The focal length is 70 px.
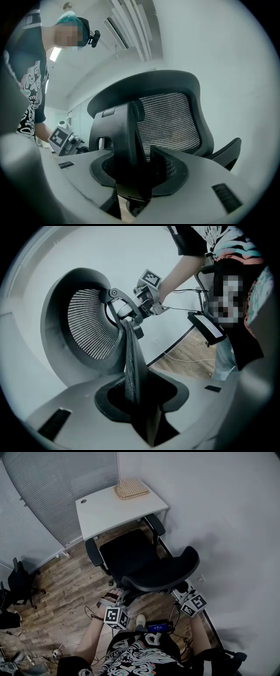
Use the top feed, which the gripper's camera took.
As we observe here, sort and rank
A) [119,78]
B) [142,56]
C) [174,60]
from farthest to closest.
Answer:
[119,78] → [142,56] → [174,60]

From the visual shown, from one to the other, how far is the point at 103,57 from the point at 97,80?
84.8 centimetres

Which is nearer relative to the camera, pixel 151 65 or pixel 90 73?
pixel 151 65

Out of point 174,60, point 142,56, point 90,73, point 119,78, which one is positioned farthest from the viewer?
point 90,73

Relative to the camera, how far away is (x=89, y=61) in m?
1.643

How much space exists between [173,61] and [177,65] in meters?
0.169

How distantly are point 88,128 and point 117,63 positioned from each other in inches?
95.56

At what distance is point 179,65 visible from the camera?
763 millimetres

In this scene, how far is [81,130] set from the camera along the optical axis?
2.053 meters

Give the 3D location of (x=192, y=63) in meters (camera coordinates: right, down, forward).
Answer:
(0.540, -0.498, 0.490)

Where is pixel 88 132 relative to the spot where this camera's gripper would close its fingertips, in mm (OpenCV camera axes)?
(-1799, 685, 1780)

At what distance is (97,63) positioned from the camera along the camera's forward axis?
1.888 m

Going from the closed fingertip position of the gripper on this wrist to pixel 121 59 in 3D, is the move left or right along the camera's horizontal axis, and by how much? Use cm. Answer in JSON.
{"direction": "left", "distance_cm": 63.0}

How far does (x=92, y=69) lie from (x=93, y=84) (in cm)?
63.6

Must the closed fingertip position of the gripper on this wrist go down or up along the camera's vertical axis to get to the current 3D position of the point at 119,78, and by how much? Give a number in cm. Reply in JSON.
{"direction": "up", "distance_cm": 100.4}

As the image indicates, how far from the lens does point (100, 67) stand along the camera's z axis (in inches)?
80.68

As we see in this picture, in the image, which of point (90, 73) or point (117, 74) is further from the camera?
point (90, 73)

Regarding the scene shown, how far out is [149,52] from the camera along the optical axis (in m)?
1.321

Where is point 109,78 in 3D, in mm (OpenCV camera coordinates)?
(-994, -1054, 1903)

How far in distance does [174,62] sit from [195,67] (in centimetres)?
57.0

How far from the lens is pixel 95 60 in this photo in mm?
1706

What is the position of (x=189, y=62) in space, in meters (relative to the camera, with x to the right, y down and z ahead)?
(0.537, -0.541, 0.518)

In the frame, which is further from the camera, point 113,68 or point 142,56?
point 113,68

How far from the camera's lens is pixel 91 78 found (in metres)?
2.240

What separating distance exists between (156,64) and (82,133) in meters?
3.392

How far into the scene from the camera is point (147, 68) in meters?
1.552

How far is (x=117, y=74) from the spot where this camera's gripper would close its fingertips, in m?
2.231
